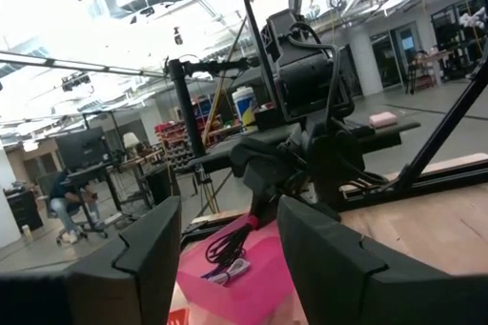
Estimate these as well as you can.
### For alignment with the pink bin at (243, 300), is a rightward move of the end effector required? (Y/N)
Y

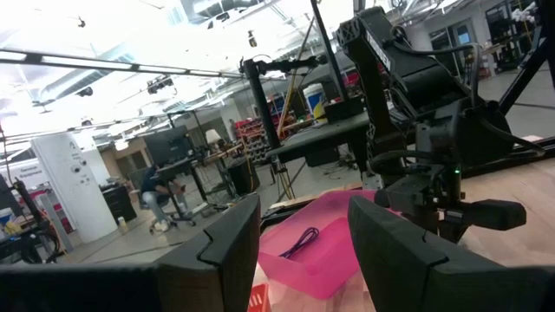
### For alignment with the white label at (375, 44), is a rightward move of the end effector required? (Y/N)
Y

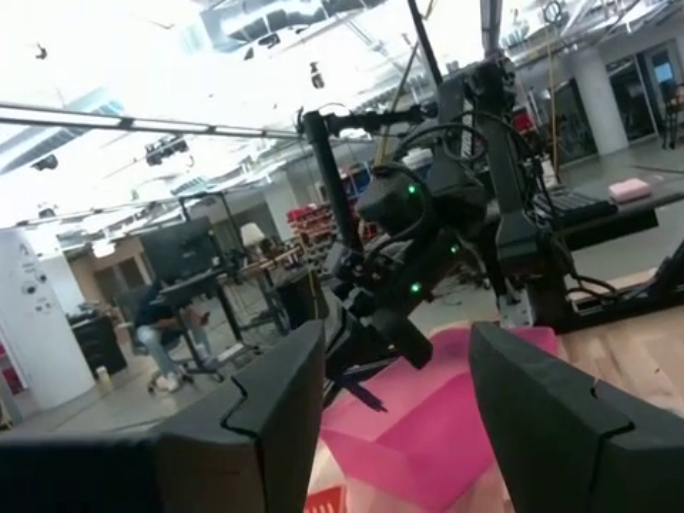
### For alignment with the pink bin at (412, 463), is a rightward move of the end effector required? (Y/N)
Y

